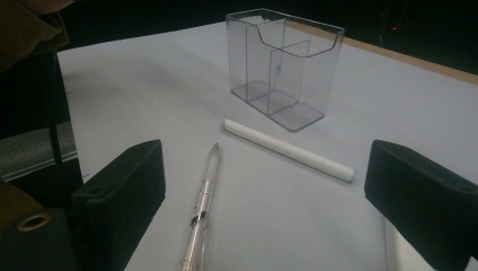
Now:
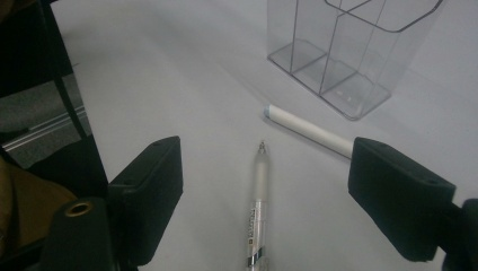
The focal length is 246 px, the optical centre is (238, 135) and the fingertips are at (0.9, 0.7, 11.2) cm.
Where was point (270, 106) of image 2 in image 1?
[225, 120]
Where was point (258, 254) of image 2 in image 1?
[200, 216]
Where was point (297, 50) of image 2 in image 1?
[250, 82]
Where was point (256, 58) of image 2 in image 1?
[221, 91]
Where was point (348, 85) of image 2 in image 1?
[290, 109]
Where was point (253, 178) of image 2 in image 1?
[205, 166]
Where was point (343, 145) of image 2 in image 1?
[280, 145]
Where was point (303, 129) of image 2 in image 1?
[250, 135]
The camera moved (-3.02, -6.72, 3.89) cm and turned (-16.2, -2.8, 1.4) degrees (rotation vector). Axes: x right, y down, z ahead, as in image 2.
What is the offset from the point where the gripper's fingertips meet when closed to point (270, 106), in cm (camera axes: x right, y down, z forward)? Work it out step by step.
Match in image 1: (225, 120)
Lens distortion: small
Corrected for the turn = (225, 120) rotated by (16.2, 2.8, -1.4) degrees = (235, 47)
Parallax in y = 47 − 106 = -59 px
Pixels from centre = 47 − 135 = -88 px
Depth = (focal length × move down − pixels from centre × move ahead) / parallax = (246 × (-6.72) − (-88) × 3.89) / (-59) = (-1653.12 − (-342.32)) / (-59) = -1310.8 / (-59) = 22.2 cm
Right of the camera = (x − centre x) × depth / focal length = (270 − 238) × 22.2 / 246 = 2.9 cm
Down from the camera = (y − centre y) × depth / focal length = (106 − 135) × 22.2 / 246 = -2.6 cm
Offset = (right, down, depth) − fingertips = (2.9, -2.6, 22.2) − (0.9, 0.7, 11.2) = (2.0, -3.3, 11.0) cm
Would closing now pinch that exact spot? no
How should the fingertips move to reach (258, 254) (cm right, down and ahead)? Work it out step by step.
Match in image 1: (200, 216)
Lens distortion: small
Corrected for the turn = (200, 216) rotated by (16.2, 2.8, -1.4) degrees = (215, 144)
Parallax in y = 144 − 254 = -110 px
Pixels from centre = 144 − 135 = 9 px
Depth = (focal length × move down − pixels from centre × move ahead) / parallax = (246 × (-6.72) − 9 × 3.89) / (-110) = (-1653.12 − 35.01) / (-110) = -1688.13 / (-110) = 15.3 cm
Right of the camera = (x − centre x) × depth / focal length = (258 − 238) × 15.3 / 246 = 1.2 cm
Down from the camera = (y − centre y) × depth / focal length = (254 − 135) × 15.3 / 246 = 7.4 cm
Offset = (right, down, depth) − fingertips = (1.2, 7.4, 15.3) − (0.9, 0.7, 11.2) = (0.3, 6.7, 4.1) cm
Would closing now pinch that exact spot? no
